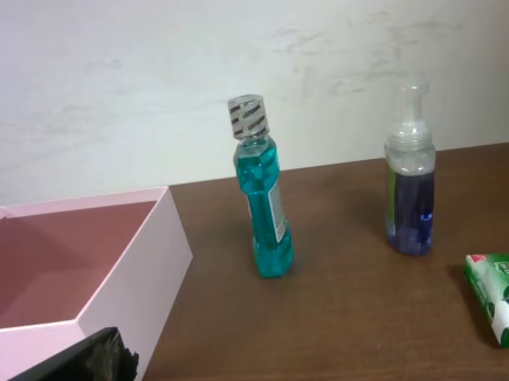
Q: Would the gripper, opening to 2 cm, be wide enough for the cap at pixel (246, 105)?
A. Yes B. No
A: B.
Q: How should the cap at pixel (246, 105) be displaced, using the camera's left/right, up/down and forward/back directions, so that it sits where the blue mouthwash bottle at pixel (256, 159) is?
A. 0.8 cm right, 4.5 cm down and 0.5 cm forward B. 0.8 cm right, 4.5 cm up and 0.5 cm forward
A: A.
